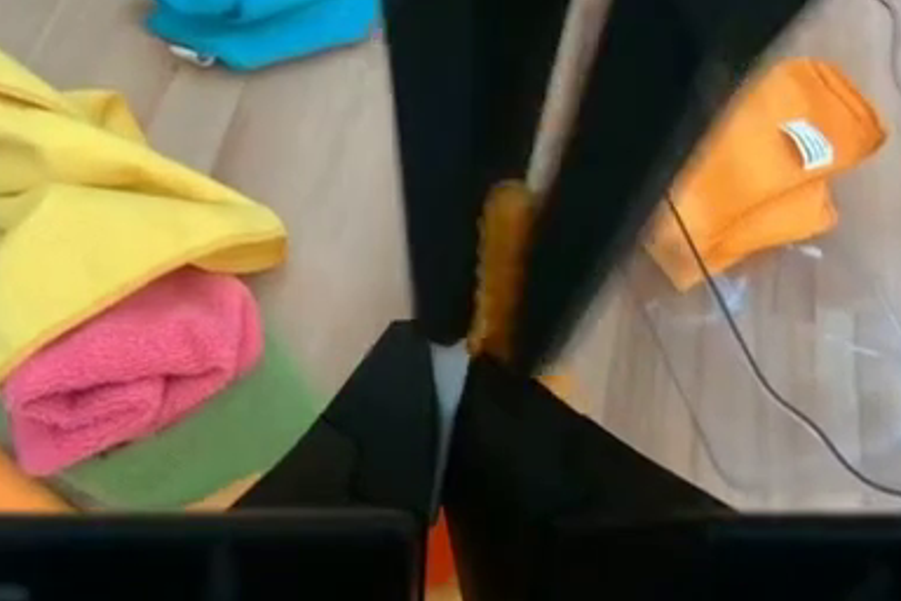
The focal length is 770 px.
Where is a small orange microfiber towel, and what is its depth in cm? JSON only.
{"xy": [798, 132], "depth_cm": 43.8}
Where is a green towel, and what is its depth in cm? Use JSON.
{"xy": [228, 440], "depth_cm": 36.2}
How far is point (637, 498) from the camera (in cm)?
6.0
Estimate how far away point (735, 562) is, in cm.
3.6
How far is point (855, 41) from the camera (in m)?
0.545
